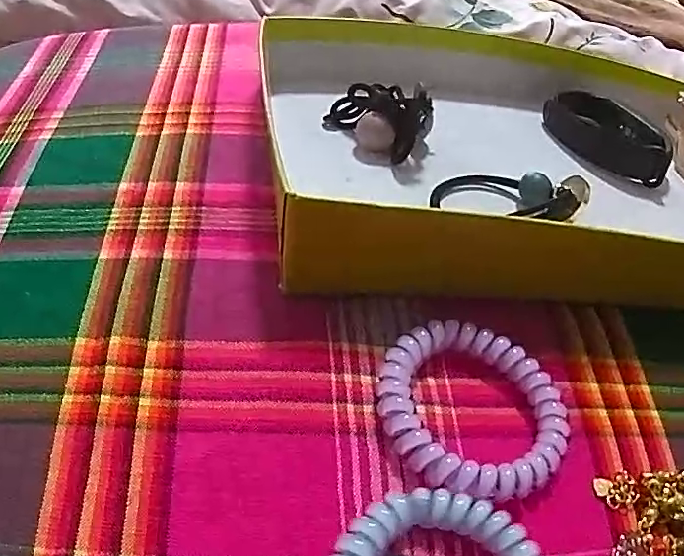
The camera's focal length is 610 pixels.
- range to pixel <239, 465>: 5.3 in
- pixel <535, 209> depth value: 8.5 in
- pixel <157, 403> distance from pixel <601, 220>: 7.3 in
